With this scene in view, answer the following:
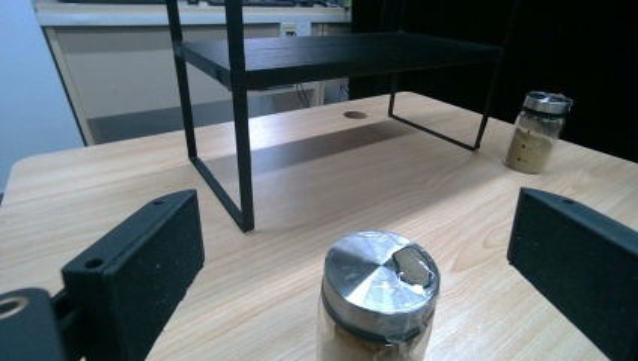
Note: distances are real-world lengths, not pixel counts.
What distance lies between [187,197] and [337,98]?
211.9 cm

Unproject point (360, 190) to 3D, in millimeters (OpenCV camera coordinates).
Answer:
(65, 16, 496)

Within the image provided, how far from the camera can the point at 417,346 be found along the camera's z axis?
0.585 feet

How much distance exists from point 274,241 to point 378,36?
44.8cm

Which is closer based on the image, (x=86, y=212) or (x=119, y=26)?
(x=86, y=212)

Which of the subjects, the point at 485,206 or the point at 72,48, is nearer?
the point at 485,206

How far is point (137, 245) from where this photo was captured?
0.213ft

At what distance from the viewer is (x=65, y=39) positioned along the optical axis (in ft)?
4.209

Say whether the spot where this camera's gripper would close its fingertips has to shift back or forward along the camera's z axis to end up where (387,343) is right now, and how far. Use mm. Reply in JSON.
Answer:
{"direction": "forward", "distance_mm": 53}

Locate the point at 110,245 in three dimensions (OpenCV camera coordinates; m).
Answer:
(-0.041, 0.013, 0.064)

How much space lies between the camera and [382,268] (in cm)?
18.3

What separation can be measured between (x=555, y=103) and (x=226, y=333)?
57.7cm

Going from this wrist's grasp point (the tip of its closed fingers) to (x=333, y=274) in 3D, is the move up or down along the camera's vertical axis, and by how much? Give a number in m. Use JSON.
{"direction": "down", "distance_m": 0.045}

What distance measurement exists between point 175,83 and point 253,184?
133.7 cm

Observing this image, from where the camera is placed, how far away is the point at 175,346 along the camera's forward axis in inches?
10.34

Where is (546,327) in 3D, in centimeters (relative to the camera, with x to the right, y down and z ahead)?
(20.9, 13.4, 29.5)

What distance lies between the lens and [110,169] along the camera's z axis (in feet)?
1.687

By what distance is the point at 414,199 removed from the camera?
48.0 centimetres

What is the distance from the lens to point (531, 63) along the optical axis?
1.120 meters

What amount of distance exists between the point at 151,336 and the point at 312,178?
453 millimetres

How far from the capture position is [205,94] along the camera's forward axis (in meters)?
1.713

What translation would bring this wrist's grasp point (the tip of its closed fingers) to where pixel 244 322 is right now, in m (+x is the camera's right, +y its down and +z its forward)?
(-0.075, 0.119, 0.173)

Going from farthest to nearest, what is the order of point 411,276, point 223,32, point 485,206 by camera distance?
point 223,32, point 485,206, point 411,276

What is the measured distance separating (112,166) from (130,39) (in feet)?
3.790

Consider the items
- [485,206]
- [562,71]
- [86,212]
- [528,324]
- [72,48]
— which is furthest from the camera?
[72,48]

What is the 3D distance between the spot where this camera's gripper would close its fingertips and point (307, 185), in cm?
38.9
